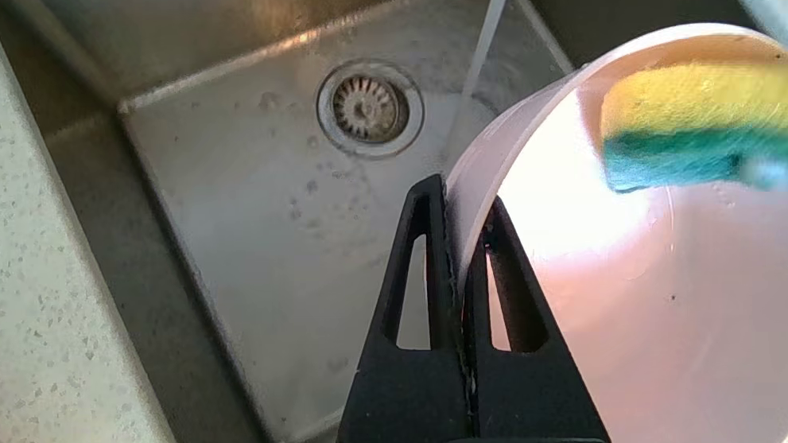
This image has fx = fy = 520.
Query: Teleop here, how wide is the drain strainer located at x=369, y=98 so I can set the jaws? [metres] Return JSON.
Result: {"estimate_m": 0.109}
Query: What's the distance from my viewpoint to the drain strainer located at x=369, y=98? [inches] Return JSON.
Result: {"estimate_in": 21.5}
